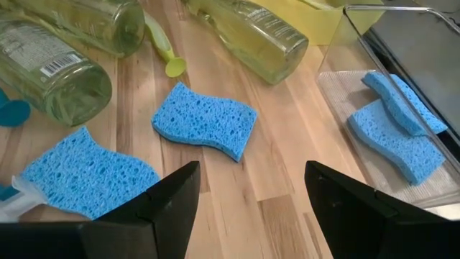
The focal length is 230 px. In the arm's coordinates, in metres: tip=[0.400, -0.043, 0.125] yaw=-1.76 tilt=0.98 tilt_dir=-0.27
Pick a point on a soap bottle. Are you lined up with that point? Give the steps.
Soap bottle: pixel (61, 82)
Where the gripper would land if lowered vertically: (228, 231)
Error right in the image ≈ -0.155 m
Error up in the image ≈ 0.100 m
Image right, in the arm's axes = (cos(yaw), sin(yaw)) = (cos(-1.76), sin(-1.76)) = (-0.188, -0.982)
Image up, in the arm's axes = (-sin(yaw), cos(yaw)) = (0.982, -0.188)
Move = error right × image right + error up × image up = -0.155 × (-0.188, -0.982) + 0.100 × (0.982, -0.188) = (0.127, 0.133) m
Goal = tip + move = (0.400, -0.043) + (0.127, 0.133) = (0.527, 0.090) m
Length of the move = √(0.127² + 0.133²) = 0.184 m
Lined up (within 0.02 m)? 0.184 ≥ 0.02, so no
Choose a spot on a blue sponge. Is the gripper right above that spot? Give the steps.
Blue sponge: pixel (197, 119)
Where the gripper would land if lowered vertically: (228, 231)
Error right in the image ≈ -0.039 m
Error up in the image ≈ 0.110 m
Image right, in the arm's axes = (cos(yaw), sin(yaw)) = (cos(-1.76), sin(-1.76)) = (-0.188, -0.982)
Image up, in the arm's axes = (-sin(yaw), cos(yaw)) = (0.982, -0.188)
Move = error right × image right + error up × image up = -0.039 × (-0.188, -0.982) + 0.110 × (0.982, -0.188) = (0.115, 0.018) m
Goal = tip + move = (0.400, -0.043) + (0.115, 0.018) = (0.515, -0.025) m
Length of the move = √(0.115² + 0.018²) = 0.116 m
Lined up (within 0.02 m)? 0.116 ≥ 0.02, so no
